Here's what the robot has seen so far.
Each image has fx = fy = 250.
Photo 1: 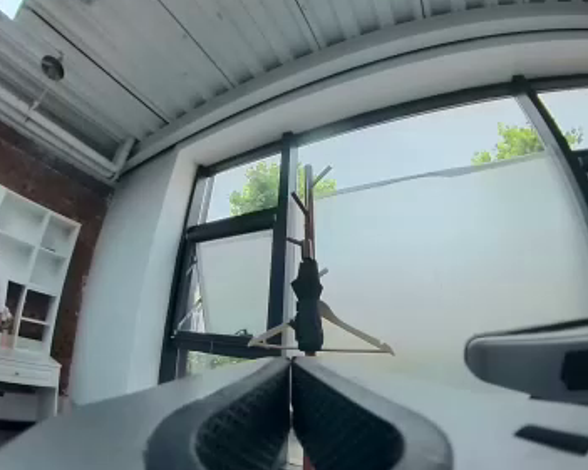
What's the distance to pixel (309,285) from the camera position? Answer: Estimated at 0.67 m.
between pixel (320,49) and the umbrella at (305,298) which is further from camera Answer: That's pixel (320,49).
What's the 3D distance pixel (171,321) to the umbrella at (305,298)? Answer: Somewhere around 1.45 m.
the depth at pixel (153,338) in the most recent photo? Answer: It's roughly 1.56 m from the lens.
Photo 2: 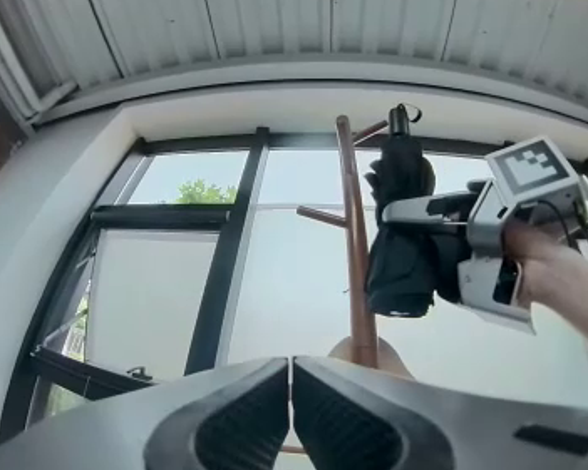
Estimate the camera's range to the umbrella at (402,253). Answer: 0.25 m, roughly.
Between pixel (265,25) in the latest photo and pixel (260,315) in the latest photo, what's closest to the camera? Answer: Pixel (260,315) in the latest photo is the nearer one.
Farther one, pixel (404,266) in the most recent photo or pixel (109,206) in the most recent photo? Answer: Pixel (109,206) in the most recent photo is the farther one.
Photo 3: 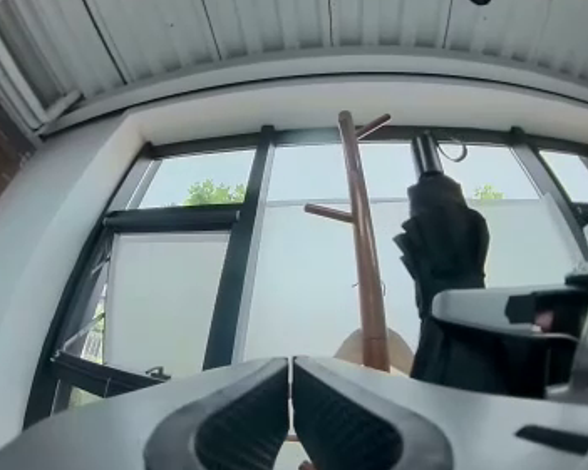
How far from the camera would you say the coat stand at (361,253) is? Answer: The camera is 0.37 m from the coat stand at (361,253).
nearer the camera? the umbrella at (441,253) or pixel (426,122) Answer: The umbrella at (441,253) is in front.
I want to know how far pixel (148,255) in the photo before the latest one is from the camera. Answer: About 1.19 m from the camera.
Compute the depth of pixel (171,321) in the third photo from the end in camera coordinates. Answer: Somewhere near 1.68 m.
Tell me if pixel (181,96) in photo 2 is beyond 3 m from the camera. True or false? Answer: false
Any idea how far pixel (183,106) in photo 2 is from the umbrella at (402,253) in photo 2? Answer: Approximately 1.60 m.
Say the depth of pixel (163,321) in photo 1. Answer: That's 1.66 m.
